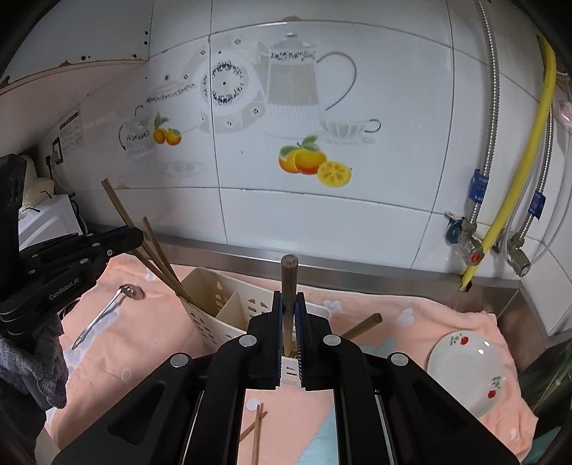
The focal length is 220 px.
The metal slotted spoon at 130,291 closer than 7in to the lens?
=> no
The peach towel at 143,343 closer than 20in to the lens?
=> yes
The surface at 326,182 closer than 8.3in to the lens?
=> no
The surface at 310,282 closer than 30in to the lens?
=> yes
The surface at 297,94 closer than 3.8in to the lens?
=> no
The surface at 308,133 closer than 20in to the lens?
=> yes
